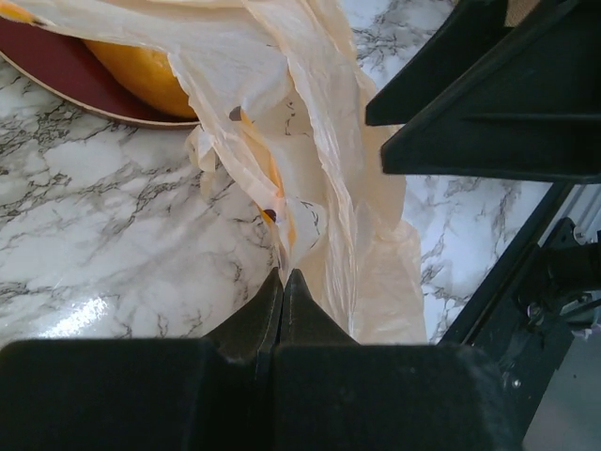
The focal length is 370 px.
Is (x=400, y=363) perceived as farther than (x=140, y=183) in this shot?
No

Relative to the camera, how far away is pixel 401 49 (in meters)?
0.507

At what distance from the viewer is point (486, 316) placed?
1.501 ft

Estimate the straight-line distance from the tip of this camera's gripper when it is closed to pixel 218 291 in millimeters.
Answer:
193

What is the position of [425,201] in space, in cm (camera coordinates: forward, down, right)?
(45.8, -3.6, 15.3)

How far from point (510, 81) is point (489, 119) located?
0.049ft

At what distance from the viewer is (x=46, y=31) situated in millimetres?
314

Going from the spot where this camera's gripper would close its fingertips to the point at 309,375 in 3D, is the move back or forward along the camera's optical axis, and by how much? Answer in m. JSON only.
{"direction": "back", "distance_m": 0.118}

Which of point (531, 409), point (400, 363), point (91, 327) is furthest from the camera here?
point (531, 409)

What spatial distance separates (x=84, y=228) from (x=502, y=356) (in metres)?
0.478

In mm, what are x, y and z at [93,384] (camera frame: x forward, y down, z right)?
(31, 13, -18)

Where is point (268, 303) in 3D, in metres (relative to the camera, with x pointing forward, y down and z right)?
(0.104, 0.021, -0.010)

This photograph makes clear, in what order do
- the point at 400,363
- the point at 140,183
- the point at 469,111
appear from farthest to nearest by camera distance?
the point at 140,183
the point at 469,111
the point at 400,363

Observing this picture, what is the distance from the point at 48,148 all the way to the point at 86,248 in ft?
0.289

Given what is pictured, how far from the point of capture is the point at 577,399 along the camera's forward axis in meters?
0.485

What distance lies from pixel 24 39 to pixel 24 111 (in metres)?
0.064

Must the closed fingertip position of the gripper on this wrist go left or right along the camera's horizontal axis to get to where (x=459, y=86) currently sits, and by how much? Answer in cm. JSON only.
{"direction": "right", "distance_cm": 6.6}

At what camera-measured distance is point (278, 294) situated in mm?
112

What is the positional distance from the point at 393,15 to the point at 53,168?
0.474 m

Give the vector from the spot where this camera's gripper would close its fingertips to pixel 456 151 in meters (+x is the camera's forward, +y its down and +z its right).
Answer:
(0.001, -0.051, 0.069)

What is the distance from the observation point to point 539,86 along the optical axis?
0.134m

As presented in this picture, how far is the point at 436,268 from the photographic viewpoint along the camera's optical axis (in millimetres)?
440

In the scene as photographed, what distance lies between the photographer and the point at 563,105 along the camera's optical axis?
0.136 metres

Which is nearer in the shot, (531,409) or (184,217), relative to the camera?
(184,217)

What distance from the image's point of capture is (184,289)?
0.314m

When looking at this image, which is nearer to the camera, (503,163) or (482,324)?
(503,163)

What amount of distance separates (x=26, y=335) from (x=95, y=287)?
0.175 ft
